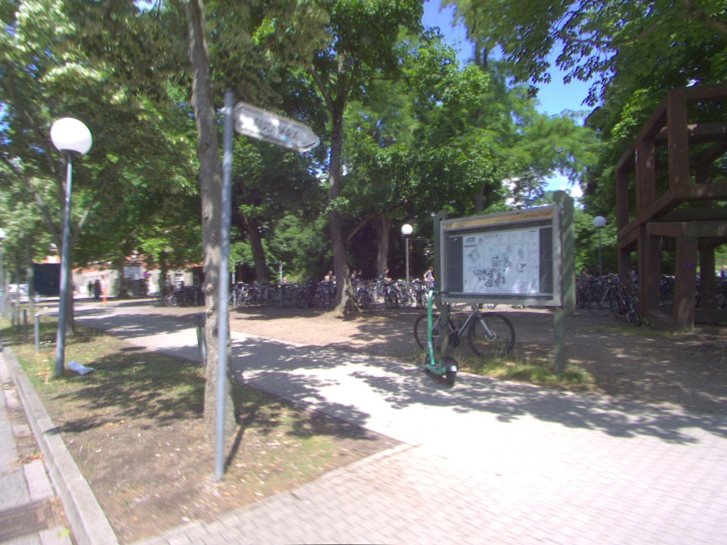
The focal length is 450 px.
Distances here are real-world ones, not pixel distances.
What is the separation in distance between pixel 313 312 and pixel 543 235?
39.1 ft

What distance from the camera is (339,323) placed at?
42.1 ft

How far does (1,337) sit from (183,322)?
4.82 m

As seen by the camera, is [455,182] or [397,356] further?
[455,182]

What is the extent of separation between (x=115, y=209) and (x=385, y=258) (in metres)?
19.9

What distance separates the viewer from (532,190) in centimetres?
3291

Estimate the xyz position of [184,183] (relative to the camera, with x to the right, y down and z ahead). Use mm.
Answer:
(-4793, -2302, 11736)

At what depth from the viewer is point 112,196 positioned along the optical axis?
13.6 meters

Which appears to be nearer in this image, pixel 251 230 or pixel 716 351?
pixel 716 351

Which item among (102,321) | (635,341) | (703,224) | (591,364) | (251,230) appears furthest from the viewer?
(251,230)

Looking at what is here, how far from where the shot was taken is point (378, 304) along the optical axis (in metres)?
22.1

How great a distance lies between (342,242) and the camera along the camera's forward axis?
14230mm

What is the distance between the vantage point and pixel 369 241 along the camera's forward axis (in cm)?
3449

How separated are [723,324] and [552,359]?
675cm

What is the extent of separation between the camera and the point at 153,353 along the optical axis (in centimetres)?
847

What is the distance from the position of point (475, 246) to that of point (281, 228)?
44283 millimetres

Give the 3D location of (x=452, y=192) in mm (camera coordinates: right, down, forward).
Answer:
(2679, -2325, 13767)

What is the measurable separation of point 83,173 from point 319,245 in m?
22.1

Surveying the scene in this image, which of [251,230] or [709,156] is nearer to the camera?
[709,156]

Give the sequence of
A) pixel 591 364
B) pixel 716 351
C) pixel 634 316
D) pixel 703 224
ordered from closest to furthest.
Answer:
pixel 591 364, pixel 716 351, pixel 703 224, pixel 634 316

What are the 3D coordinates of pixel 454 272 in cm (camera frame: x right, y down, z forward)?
(139, 0, 699)

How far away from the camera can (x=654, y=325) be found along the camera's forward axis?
33.7ft

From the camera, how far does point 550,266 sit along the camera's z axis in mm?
5849
